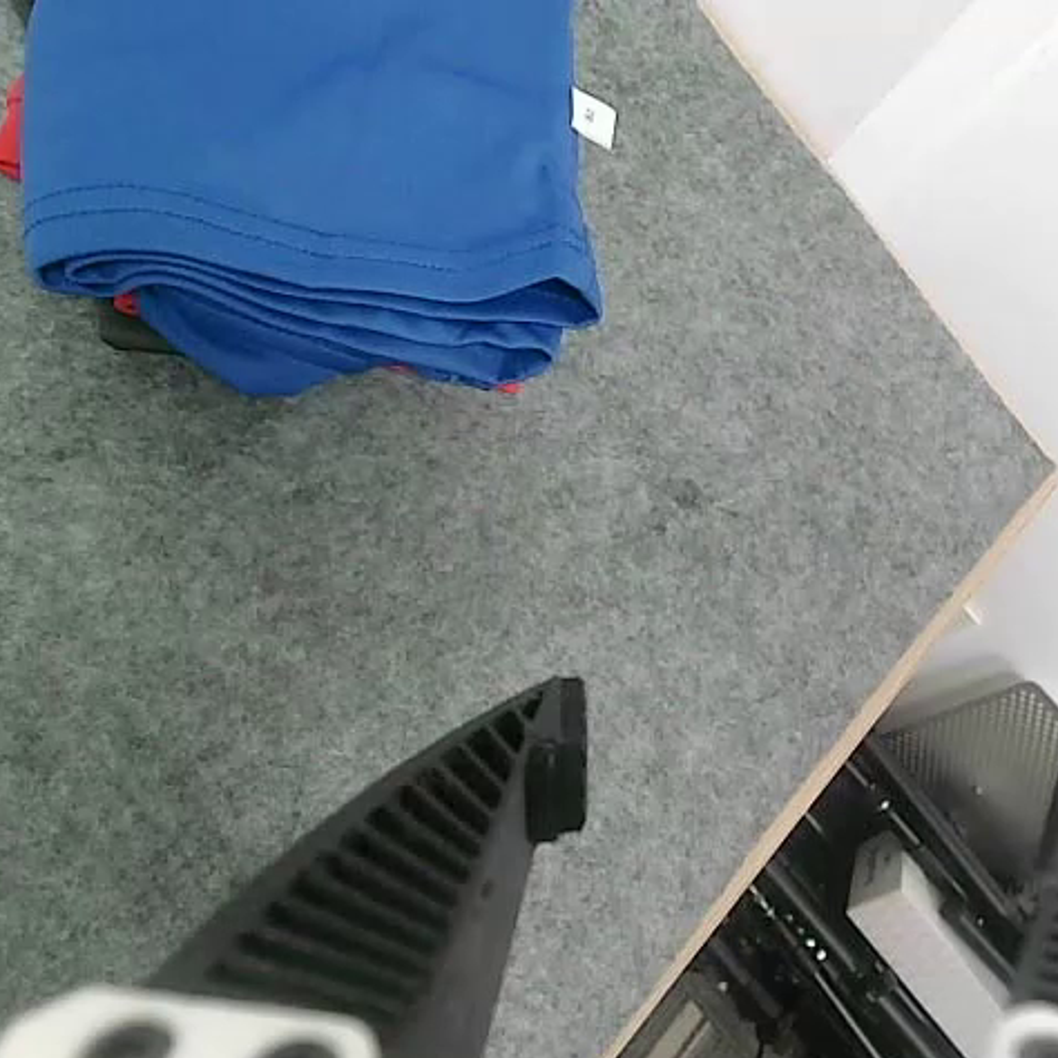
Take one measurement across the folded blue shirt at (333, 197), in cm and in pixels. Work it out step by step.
True size ≈ 14.0 cm
Edges: (23, 197), (579, 197)
Size in the image = 579 - 23 = 556 px
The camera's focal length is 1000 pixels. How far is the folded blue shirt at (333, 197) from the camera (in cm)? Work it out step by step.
Distance = focal length · true size / size in the image = 1000 · 14.0 / 556 = 25.2 cm
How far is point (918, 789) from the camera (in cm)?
107.1
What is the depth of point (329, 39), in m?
0.286
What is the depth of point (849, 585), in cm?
39.6
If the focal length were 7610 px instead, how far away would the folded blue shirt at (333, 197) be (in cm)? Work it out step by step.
Distance = focal length · true size / size in the image = 7610 · 14.0 / 556 = 191.6 cm
